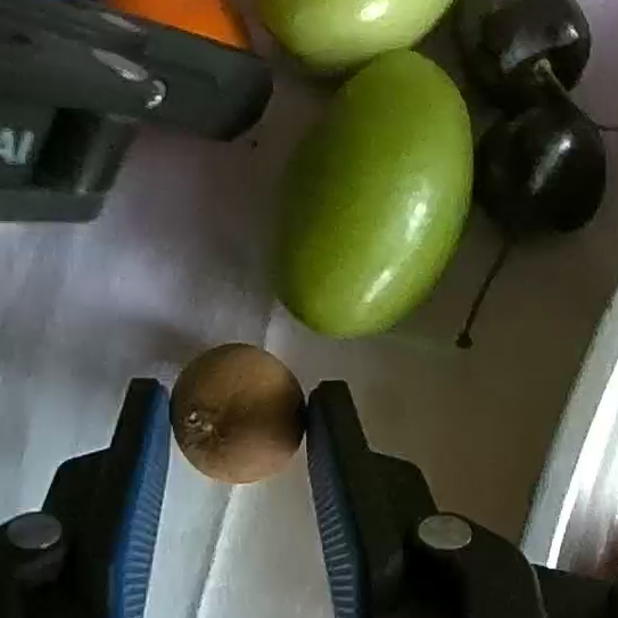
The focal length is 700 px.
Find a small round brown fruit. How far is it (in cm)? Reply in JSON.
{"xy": [238, 402], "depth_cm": 11.8}
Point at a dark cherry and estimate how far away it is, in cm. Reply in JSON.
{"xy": [522, 32], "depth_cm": 12.7}
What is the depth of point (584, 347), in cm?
12.8
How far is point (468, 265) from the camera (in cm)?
13.7
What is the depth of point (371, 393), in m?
0.137
